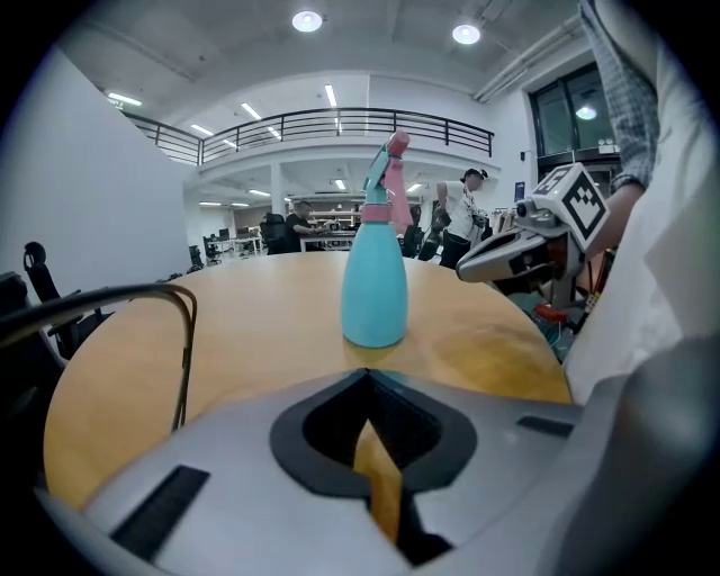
Operator: Compute the norm of the vector from the bottle at (374,287) to the point at (447,253). In inches, please. Answer in a sentence.
Robot: Measured in 3D, the distance from the bottle at (374,287) to the point at (447,253) is 65.3 inches.
